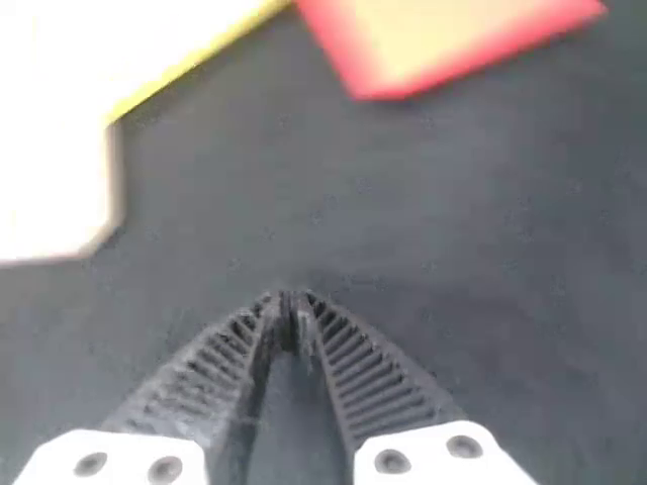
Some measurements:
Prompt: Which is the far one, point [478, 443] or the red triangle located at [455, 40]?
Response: red triangle located at [455, 40]

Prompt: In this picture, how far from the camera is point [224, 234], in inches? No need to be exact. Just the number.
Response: 5

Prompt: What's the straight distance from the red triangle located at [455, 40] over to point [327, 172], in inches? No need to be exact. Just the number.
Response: 2

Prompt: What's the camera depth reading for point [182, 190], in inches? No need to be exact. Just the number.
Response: 5

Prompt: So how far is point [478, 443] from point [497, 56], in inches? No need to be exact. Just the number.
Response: 5

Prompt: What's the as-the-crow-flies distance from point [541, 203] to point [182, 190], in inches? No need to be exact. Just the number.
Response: 4

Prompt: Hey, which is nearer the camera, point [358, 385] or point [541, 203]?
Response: point [358, 385]

